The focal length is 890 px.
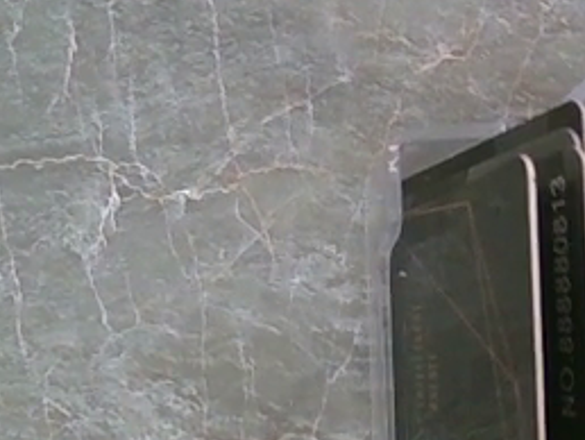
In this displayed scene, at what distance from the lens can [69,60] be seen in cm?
16.6

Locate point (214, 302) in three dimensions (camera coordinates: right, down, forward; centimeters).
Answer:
(-1.3, 1.4, 15.5)

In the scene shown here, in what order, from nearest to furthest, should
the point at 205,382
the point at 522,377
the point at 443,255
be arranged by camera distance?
the point at 522,377 < the point at 443,255 < the point at 205,382

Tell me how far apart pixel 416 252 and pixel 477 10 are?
0.051m

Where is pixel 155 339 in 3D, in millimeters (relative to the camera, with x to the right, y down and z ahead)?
(-23, 21, 156)

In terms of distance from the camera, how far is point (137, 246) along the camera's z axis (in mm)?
159

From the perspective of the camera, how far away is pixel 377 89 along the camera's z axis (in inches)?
6.18

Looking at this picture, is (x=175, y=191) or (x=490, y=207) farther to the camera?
(x=175, y=191)

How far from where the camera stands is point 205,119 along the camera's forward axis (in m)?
0.161

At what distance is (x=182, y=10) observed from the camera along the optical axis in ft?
0.540

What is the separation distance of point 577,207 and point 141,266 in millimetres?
85

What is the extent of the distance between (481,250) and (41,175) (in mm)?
86

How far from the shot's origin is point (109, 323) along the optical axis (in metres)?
0.158

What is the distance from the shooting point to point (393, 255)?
143 millimetres

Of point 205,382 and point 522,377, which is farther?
point 205,382

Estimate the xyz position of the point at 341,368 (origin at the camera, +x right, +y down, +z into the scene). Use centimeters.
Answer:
(0.8, 2.5, 15.0)

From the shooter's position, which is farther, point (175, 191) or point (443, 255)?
point (175, 191)

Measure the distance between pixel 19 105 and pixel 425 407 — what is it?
0.297 ft

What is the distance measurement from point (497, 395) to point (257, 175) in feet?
0.229

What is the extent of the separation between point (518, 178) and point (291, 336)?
61mm

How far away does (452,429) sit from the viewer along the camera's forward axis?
11.2cm

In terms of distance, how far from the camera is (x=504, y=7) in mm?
156

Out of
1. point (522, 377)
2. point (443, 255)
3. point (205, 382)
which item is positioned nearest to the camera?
point (522, 377)
